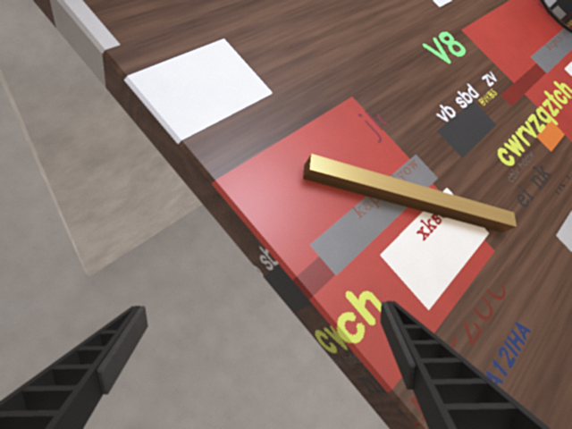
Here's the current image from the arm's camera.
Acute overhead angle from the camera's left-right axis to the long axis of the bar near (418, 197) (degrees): 6°
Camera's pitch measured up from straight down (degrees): 31°
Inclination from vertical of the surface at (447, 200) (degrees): 90°
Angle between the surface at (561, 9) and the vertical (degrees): 0°
